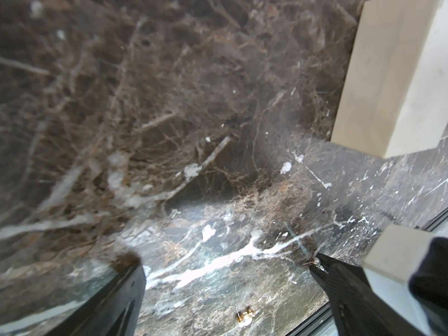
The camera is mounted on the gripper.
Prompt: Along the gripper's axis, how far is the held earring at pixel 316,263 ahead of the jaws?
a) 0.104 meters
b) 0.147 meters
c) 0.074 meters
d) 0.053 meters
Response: c

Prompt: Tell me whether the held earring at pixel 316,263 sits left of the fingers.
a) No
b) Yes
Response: a

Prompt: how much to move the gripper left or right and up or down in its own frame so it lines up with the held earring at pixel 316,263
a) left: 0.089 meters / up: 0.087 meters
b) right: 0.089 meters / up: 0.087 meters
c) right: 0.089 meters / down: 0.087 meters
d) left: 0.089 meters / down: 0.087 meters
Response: c

